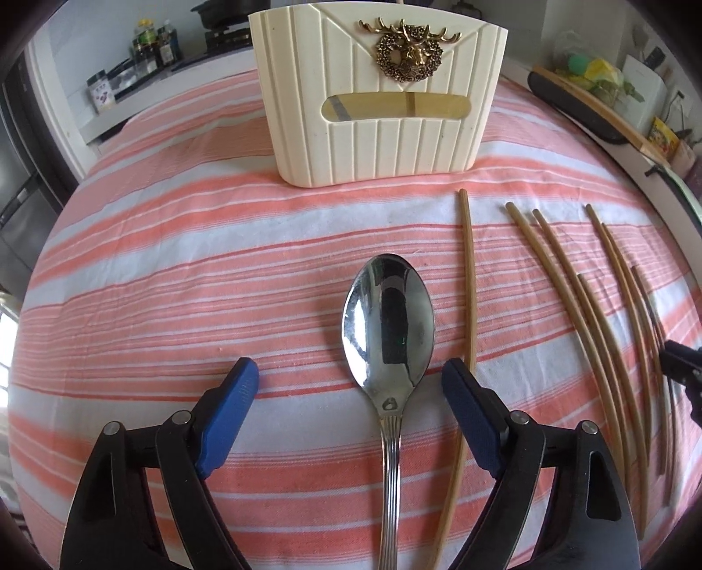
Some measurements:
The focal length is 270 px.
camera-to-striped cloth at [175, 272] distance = 0.142 metres
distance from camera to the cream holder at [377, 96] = 0.125 metres
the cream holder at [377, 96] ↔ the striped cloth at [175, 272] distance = 0.159 metres
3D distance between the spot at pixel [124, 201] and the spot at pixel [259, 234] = 0.173 metres
